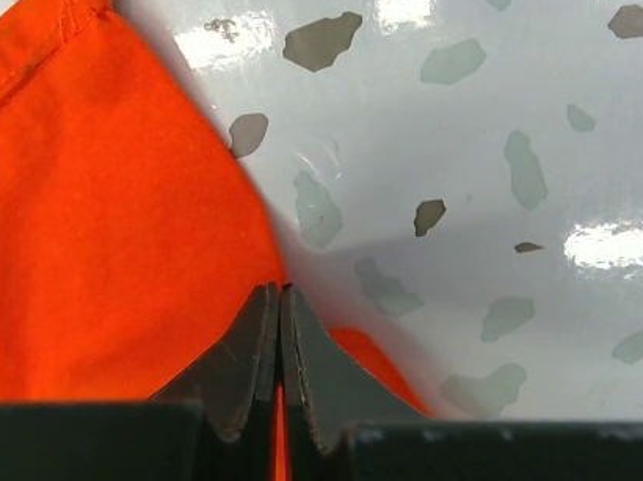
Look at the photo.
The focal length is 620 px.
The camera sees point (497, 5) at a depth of 13cm.
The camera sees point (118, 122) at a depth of 16cm.
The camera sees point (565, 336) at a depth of 15cm.
